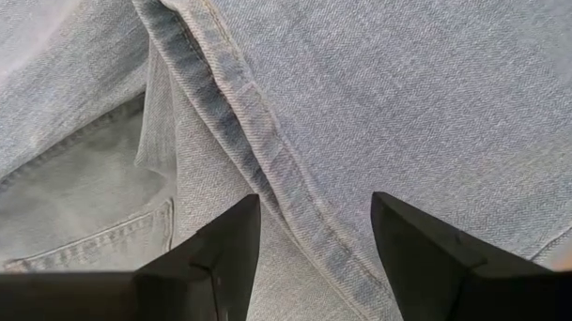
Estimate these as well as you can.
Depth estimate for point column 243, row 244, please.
Roughly 3.1 in
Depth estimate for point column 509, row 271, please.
Roughly 2.2 in
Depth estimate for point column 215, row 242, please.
Roughly 2.7 in
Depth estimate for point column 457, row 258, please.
Roughly 2.4 in
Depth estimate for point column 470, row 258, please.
Roughly 2.4 in
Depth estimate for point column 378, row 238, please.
Roughly 3.8 in
